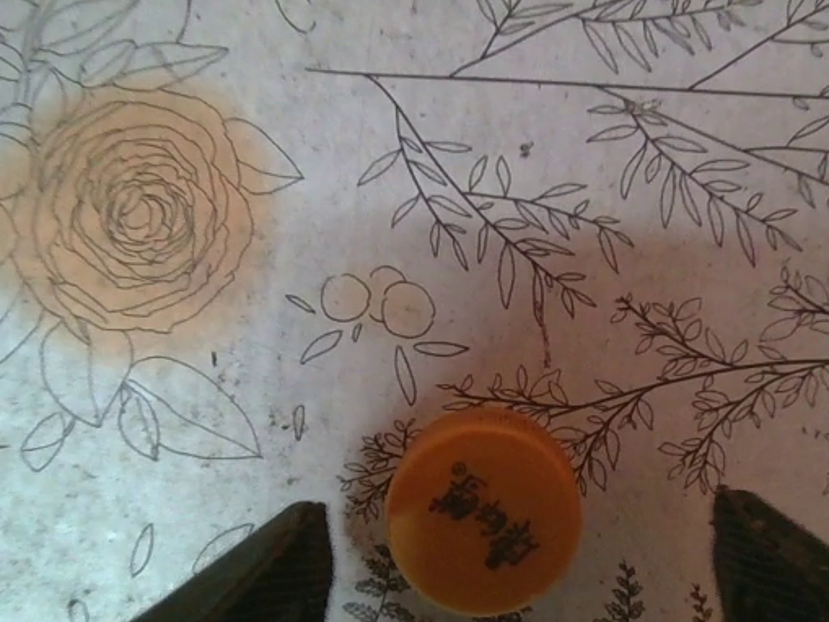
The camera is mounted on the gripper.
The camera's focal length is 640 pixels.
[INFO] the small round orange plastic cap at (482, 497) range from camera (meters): 0.093
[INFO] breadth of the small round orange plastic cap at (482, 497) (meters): 0.028
